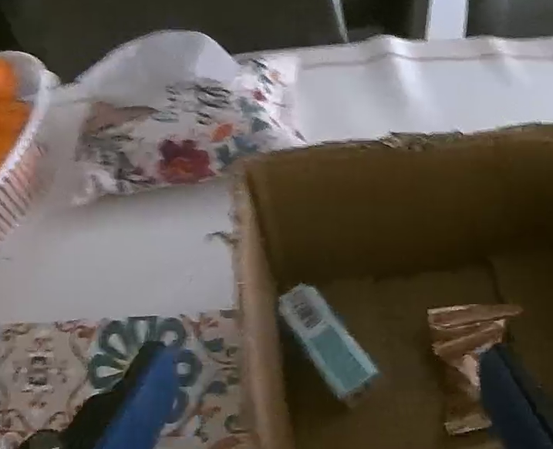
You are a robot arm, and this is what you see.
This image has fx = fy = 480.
What depth does the camera see point (195,62) at in cm?
=> 36.1
Compare the depth of point (534,132) and point (96,147); which is closer to the camera?
=> point (534,132)
Estimate depth: point (58,366). Report lengths in cm.
=> 33.4
which of point (135,98) and point (548,225) does the camera see from farther away
=> point (135,98)
please estimate depth for point (13,164)
Report lengths in cm.
=> 37.0
Distance, point (548,225) to point (58,366) in cm?
=> 37.8
If I drew a straight line from point (13,164) to point (534,132), how long would it be in cm?
=> 39.6
